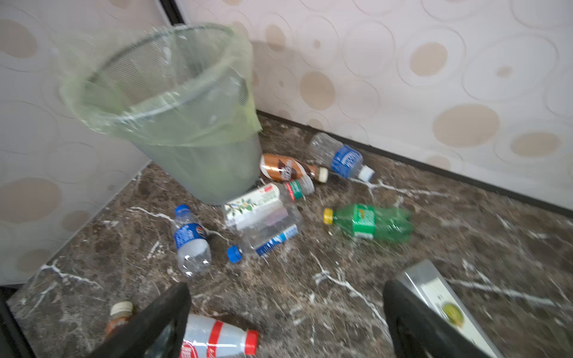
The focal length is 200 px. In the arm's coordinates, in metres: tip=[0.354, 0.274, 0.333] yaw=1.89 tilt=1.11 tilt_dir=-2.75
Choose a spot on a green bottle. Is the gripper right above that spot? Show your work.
Green bottle: pixel (371, 223)
Where the gripper would land: (309, 323)
Offset right in the picture ~ 0.125 m
Offset up in the picture ~ 0.140 m
Picture right, in the arm's axes = (cos(yaw), sin(yaw)) = (cos(1.89), sin(1.89)) = (-0.314, 0.949)
Picture up, in the arm's axes = (-sin(yaw), cos(yaw)) = (-0.949, -0.314)
Move = offset right * picture right + offset up * picture up = 0.125 * (-0.314, 0.949) + 0.140 * (-0.949, -0.314) = (-0.172, 0.075) m
Target = tip + move = (0.354, 0.274) + (-0.172, 0.075) = (0.182, 0.349) m
Distance to move = sqrt((-0.172)**2 + 0.075**2) = 0.188 m
Lined up (within 0.02 m)? 0.188 >= 0.02, so no
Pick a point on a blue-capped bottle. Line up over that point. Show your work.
Blue-capped bottle: pixel (189, 234)
Where the gripper would land: (309, 323)
Offset right in the picture ~ -0.230 m
Offset up in the picture ~ 0.139 m
Picture right, in the arm's axes = (cos(yaw), sin(yaw)) = (cos(1.89), sin(1.89)) = (-0.314, 0.949)
Picture up, in the arm's axes = (-sin(yaw), cos(yaw)) = (-0.949, -0.314)
Move = offset right * picture right + offset up * picture up = -0.230 * (-0.314, 0.949) + 0.139 * (-0.949, -0.314) = (-0.060, -0.262) m
Target = tip + move = (0.354, 0.274) + (-0.060, -0.262) = (0.294, 0.012) m
Distance to move = sqrt((-0.060)**2 + (-0.262)**2) = 0.269 m
Lined up already (within 0.02 m)? 0.269 >= 0.02, so no
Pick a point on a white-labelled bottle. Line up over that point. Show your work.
White-labelled bottle: pixel (279, 226)
Where the gripper would land: (309, 323)
Offset right in the picture ~ -0.047 m
Offset up in the picture ~ 0.145 m
Picture right, in the arm's axes = (cos(yaw), sin(yaw)) = (cos(1.89), sin(1.89)) = (-0.314, 0.949)
Picture up, in the arm's axes = (-sin(yaw), cos(yaw)) = (-0.949, -0.314)
Move = offset right * picture right + offset up * picture up = -0.047 * (-0.314, 0.949) + 0.145 * (-0.949, -0.314) = (-0.123, -0.090) m
Target = tip + move = (0.354, 0.274) + (-0.123, -0.090) = (0.231, 0.184) m
Distance to move = sqrt((-0.123)**2 + (-0.090)**2) = 0.152 m
Lined up already (within 0.02 m)? 0.152 >= 0.02, so no
